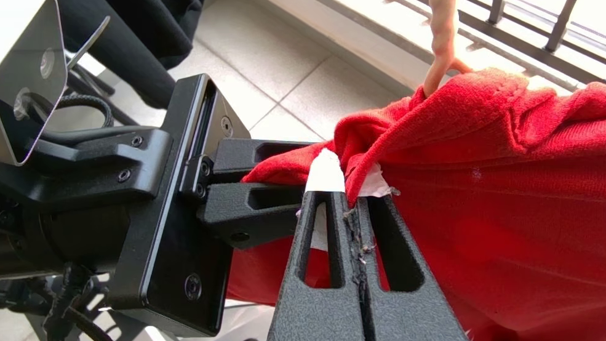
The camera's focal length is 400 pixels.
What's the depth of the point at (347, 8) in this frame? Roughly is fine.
100 centimetres
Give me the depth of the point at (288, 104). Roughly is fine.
126 centimetres
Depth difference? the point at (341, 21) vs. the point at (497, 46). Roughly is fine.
27 centimetres
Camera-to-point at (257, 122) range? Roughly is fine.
126 centimetres
